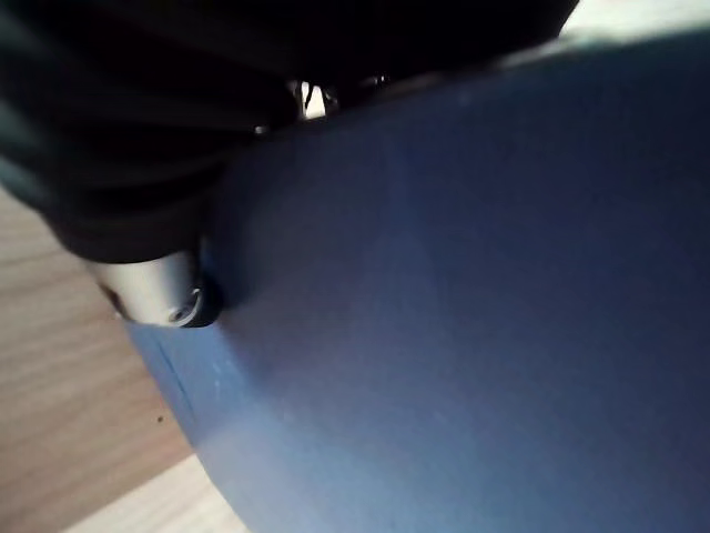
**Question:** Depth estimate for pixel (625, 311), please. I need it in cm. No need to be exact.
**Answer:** 4 cm

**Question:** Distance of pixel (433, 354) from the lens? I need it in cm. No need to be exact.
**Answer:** 6 cm

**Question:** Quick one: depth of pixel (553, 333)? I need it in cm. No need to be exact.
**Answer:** 5 cm

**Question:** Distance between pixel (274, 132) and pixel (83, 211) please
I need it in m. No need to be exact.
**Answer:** 0.04 m

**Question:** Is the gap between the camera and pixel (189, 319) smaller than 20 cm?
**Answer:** yes

